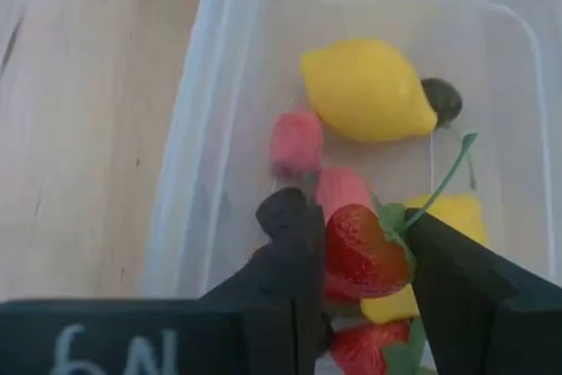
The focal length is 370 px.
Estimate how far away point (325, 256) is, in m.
0.099
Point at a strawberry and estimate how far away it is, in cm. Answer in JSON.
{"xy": [366, 263], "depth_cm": 9.2}
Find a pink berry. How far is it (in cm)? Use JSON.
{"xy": [296, 143], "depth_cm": 15.3}
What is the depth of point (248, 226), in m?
0.168
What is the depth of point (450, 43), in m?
0.214
